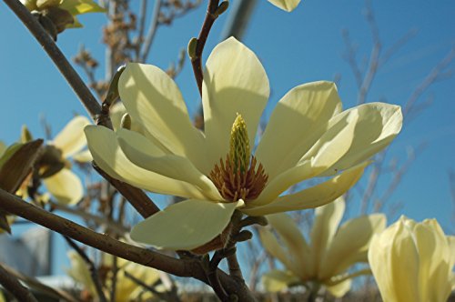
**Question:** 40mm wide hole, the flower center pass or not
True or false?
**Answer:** true

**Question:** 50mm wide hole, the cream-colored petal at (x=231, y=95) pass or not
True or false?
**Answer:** true

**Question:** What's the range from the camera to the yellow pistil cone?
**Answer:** 377mm

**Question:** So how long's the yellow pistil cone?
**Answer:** 27mm

